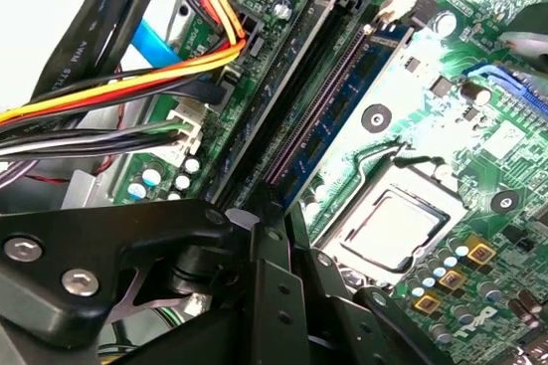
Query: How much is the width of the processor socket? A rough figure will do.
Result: 54 mm.
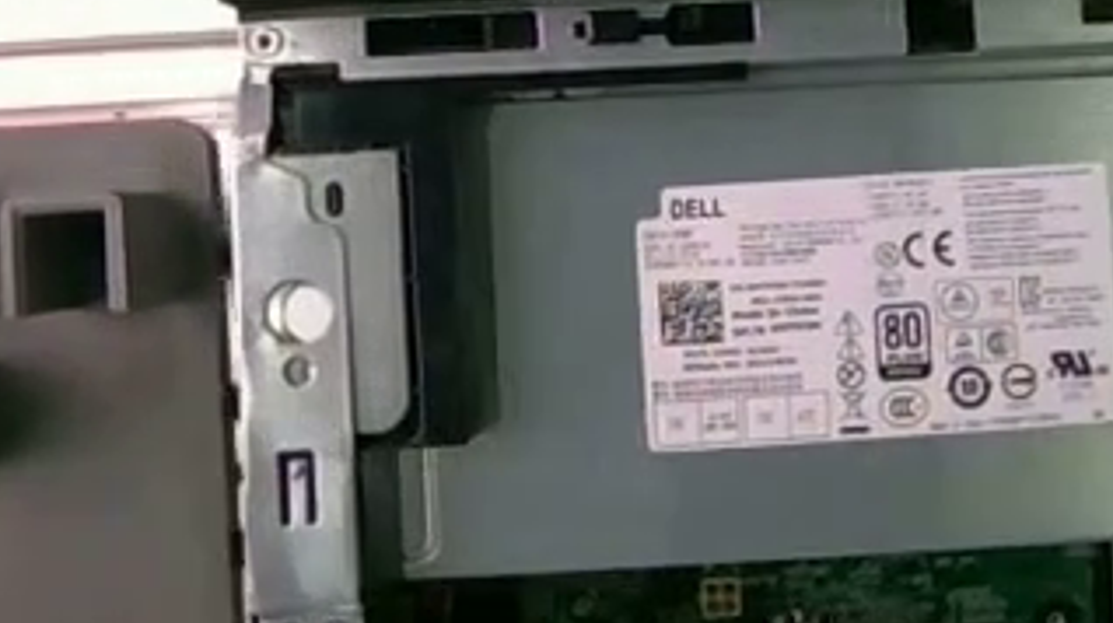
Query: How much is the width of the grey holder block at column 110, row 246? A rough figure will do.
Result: 44 mm.
